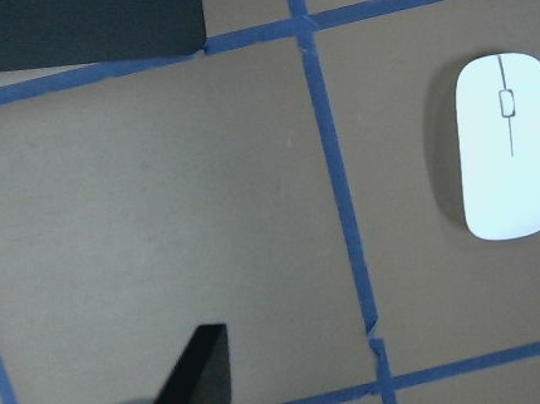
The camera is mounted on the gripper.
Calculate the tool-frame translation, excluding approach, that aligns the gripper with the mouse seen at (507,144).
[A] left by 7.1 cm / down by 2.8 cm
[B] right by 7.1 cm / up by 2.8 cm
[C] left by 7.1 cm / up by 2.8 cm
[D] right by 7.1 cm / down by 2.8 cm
B
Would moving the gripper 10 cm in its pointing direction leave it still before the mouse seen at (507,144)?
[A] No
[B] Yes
B
